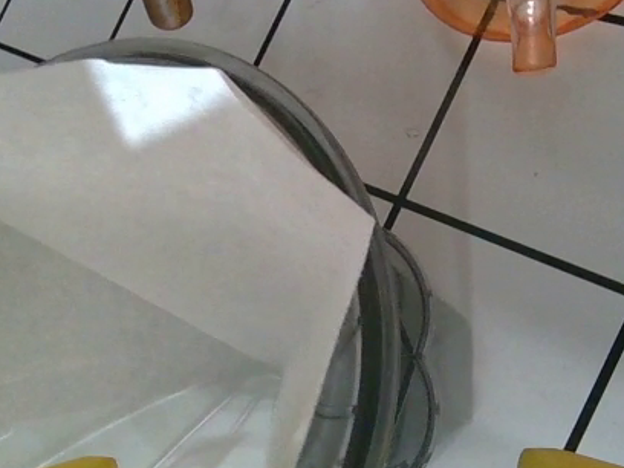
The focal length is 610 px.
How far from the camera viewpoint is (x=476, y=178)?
252 millimetres

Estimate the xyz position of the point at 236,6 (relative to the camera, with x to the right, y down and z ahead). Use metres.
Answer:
(-0.040, -0.118, 0.320)

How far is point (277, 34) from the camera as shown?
1.005 ft

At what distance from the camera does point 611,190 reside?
0.23m

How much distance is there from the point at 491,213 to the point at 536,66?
0.208 ft

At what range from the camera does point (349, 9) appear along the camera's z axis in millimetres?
294

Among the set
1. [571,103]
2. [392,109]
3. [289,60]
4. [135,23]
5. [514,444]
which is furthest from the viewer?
[135,23]

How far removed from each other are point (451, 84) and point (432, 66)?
0.01 metres

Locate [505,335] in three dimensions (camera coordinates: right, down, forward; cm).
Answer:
(7.5, 3.9, 23.3)

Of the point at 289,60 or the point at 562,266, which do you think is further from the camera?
the point at 289,60

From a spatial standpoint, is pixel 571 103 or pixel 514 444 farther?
pixel 571 103

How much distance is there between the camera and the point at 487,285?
240mm

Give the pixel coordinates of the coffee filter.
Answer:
[74,240]

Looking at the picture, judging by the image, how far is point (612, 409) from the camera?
214 mm

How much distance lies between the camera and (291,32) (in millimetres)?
303

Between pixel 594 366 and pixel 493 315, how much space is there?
0.04 meters

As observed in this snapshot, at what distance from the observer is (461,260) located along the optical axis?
0.808ft

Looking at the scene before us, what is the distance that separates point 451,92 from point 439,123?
0.048 ft
